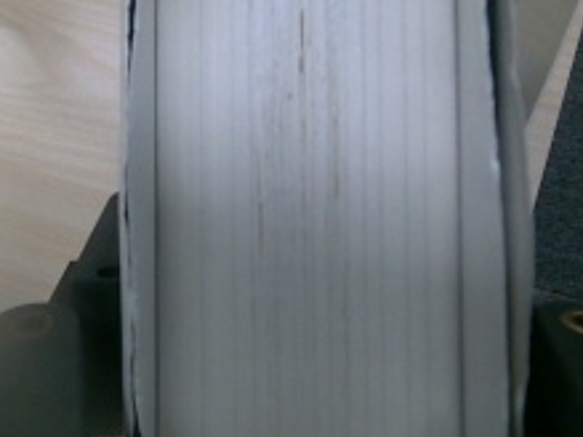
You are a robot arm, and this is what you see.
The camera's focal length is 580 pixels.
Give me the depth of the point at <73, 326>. Close to 72 mm.
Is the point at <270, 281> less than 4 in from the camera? Yes.
